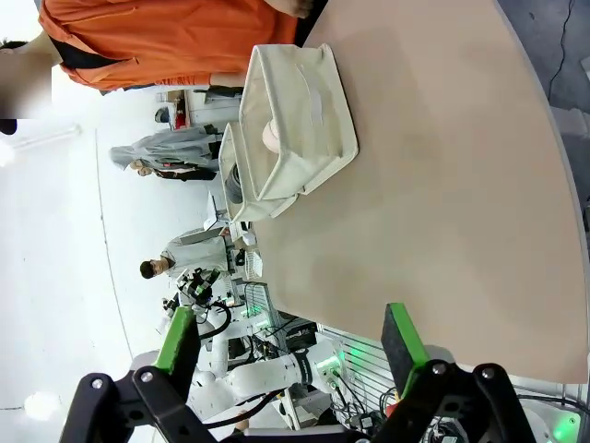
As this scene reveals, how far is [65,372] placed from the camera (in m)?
3.78

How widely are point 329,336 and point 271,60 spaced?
946mm

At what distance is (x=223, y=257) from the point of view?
303.9cm

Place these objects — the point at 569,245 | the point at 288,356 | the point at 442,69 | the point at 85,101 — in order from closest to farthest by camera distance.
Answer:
1. the point at 569,245
2. the point at 442,69
3. the point at 288,356
4. the point at 85,101

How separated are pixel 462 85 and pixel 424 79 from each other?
0.06 meters

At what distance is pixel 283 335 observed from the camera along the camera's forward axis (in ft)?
7.22

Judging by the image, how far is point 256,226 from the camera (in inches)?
50.44

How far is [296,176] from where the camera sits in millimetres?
574

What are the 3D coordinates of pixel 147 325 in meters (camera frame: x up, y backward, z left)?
(-1.430, -4.447, 2.194)

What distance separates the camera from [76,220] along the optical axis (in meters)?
4.39

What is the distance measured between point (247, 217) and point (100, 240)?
4555 mm

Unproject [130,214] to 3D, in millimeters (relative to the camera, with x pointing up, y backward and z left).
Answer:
(211, -4837, 2615)

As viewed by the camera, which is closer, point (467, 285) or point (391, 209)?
point (467, 285)

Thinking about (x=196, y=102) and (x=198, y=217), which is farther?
(x=198, y=217)

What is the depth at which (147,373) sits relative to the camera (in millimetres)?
91

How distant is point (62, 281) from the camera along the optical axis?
13.372 feet

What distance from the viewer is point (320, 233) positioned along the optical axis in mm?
730

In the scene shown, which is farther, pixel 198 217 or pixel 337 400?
pixel 198 217

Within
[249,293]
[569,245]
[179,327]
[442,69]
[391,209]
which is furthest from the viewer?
[249,293]

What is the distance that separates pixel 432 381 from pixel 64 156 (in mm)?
5931

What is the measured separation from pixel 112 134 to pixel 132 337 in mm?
3245

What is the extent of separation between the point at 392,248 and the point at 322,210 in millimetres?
239

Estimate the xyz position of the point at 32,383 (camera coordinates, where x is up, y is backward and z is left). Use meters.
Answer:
(-2.361, -3.518, 4.004)
